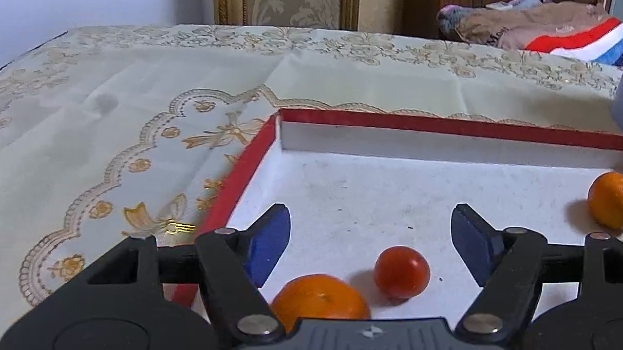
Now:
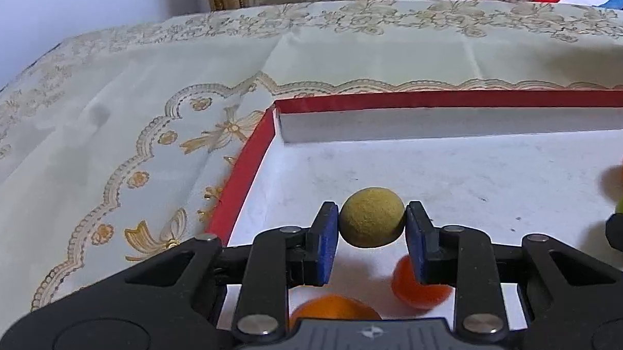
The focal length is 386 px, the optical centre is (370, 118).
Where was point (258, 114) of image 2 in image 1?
[258, 121]
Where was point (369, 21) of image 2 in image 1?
[367, 52]
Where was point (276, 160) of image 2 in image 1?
[273, 163]
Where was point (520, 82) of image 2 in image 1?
[502, 120]
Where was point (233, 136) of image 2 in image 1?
[235, 138]
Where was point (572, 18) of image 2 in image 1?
[559, 68]
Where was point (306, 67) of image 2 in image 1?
[306, 86]
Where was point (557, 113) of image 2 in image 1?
[533, 148]
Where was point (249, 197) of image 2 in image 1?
[248, 189]
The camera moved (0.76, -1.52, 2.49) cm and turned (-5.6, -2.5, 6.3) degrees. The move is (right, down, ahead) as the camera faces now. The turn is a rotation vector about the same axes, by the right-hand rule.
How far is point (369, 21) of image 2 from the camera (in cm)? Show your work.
Same point in image 1: (367, 52)
Lens distortion: small
With the camera's turn undone = (367, 52) rotated by (5.6, 2.5, -6.3) degrees = (374, 12)
Parallax in y = 12 - 21 = -9 px, too small to triangulate
Depth ≈ 47.1 cm
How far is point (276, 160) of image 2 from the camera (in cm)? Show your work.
Same point in image 1: (273, 163)
Lens distortion: small
With the camera's turn undone = (273, 163) rotated by (5.6, 2.5, -6.3) degrees = (295, 134)
Parallax in y = 134 - 160 = -26 px
Pixels from centre = 134 - 118 = 16 px
Depth = (focal length × move down - pixels from centre × move ahead) / parallax = (386 × (-1.52) - 16 × 2.49) / (-26) = (-586.72 - 39.84) / (-26) = -626.56 / (-26) = 24.1 cm
